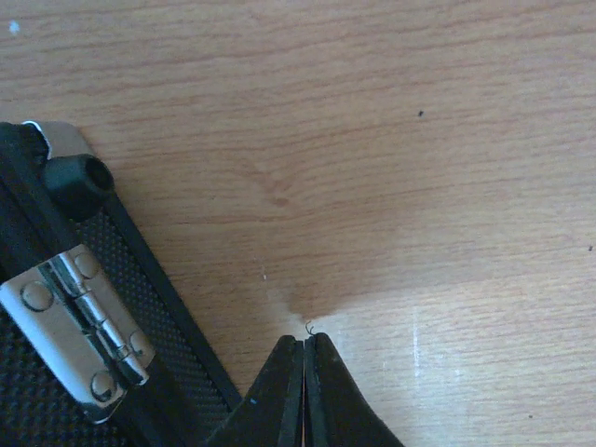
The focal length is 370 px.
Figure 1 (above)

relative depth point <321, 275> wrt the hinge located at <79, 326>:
4 centimetres
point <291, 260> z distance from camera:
10 centimetres
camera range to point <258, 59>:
9 centimetres
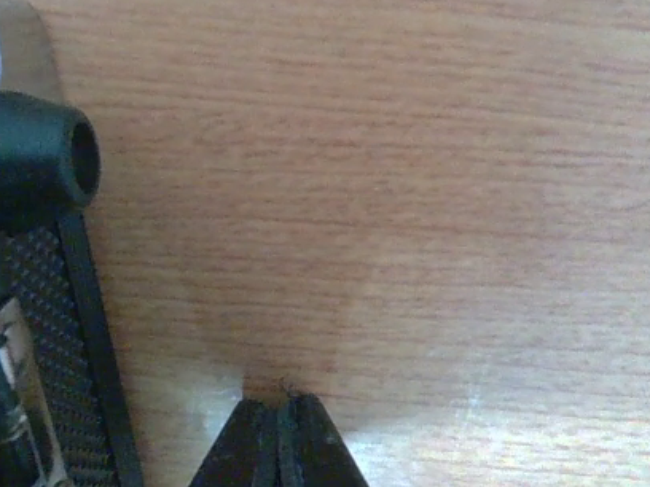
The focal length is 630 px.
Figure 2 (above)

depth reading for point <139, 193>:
8 centimetres
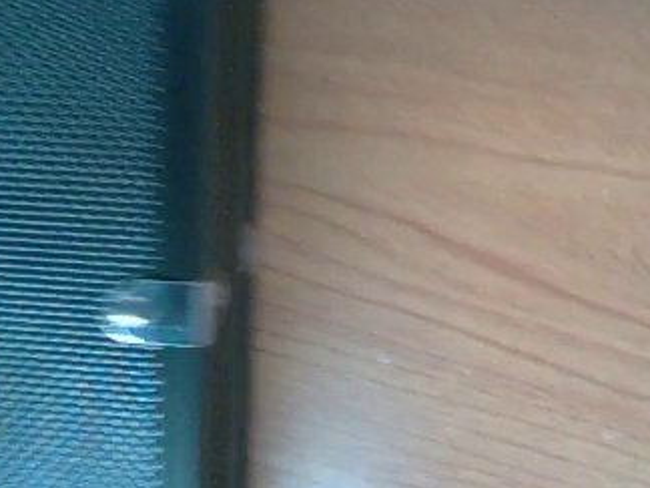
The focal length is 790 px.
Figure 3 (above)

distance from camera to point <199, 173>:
13 centimetres
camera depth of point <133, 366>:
13 centimetres
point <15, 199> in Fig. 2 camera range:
6 centimetres
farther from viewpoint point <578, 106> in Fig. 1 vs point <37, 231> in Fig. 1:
point <578, 106> in Fig. 1
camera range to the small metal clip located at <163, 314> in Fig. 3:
13 centimetres
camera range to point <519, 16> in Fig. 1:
8 centimetres
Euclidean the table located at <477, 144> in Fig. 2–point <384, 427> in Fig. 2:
5 centimetres
